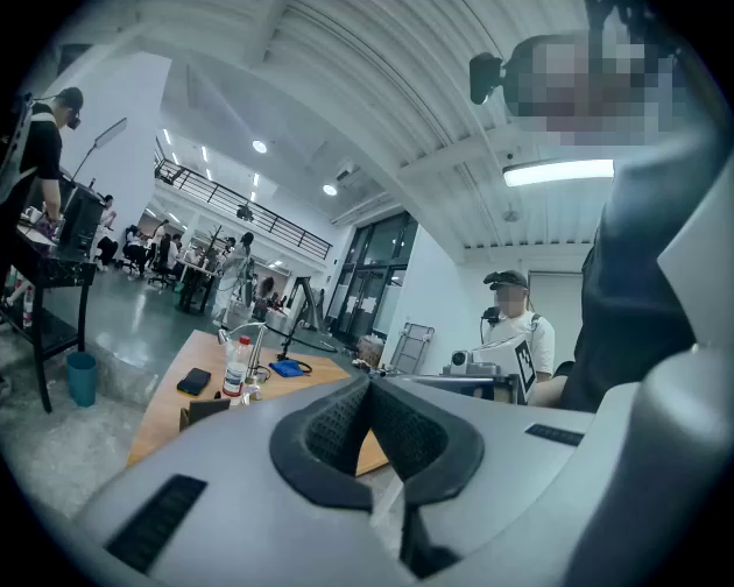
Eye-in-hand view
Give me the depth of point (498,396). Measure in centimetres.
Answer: About 13.6 centimetres.
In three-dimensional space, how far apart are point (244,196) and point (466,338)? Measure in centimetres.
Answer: 673.2 centimetres or so.
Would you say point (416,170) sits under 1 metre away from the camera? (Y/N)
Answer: N
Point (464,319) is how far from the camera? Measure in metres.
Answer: The depth is 2.581 metres.
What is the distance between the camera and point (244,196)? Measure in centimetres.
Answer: It's roughly 435.7 centimetres from the lens.
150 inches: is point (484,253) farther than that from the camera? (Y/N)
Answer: N
